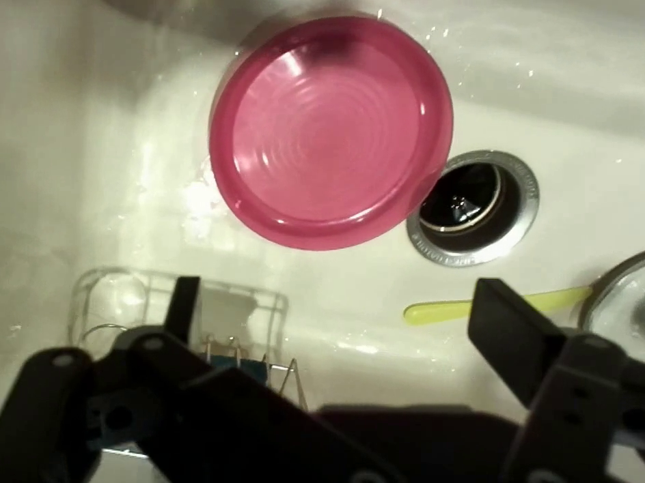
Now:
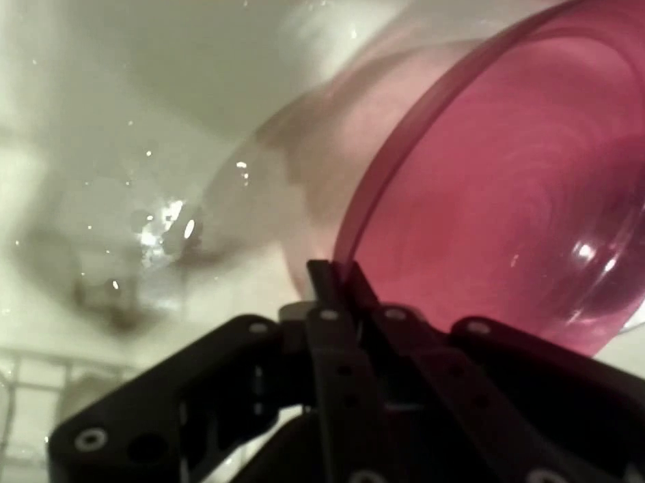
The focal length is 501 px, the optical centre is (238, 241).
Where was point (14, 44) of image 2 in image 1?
[157, 123]
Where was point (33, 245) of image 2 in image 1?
[161, 216]
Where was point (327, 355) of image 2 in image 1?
on the gripper
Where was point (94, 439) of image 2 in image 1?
on the gripper
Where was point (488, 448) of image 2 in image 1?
on the gripper
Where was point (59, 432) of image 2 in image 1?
on the gripper
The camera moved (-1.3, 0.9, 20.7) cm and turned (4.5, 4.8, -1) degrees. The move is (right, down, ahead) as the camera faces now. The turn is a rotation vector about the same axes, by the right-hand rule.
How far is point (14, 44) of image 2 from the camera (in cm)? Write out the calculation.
Same point in image 1: (157, 123)
Lens distortion: small
Without the rotation = (157, 123) rotated by (-4.5, -4.8, 1) degrees = (117, 160)
Disparity in y = 160 − 44 = 116 px
Pixels from centre = 160 − 241 = -81 px
Depth = (focal length × move down − pixels from centre × move ahead) ÷ disparity = (501 × 0.9 − (-81) × 20.7) ÷ 116 = (450.9 − (-1676.7)) ÷ 116 = 2127.6 ÷ 116 = 18.3 cm
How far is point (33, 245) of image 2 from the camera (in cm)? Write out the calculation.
Same point in image 1: (161, 216)
Lens distortion: small
Without the rotation = (161, 216) rotated by (-4.5, -4.8, 1) degrees = (118, 254)
Disparity in x = 118 − 33 = 85 px
Pixels from centre = 118 − 238 = -120 px
Depth = (focal length × move right − pixels from centre × move ahead) ÷ disparity = (501 × (-1.3) − (-120) × 20.7) ÷ 85 = (-651.3 − (-2484)) ÷ 85 = 1832.7 ÷ 85 = 21.6 cm
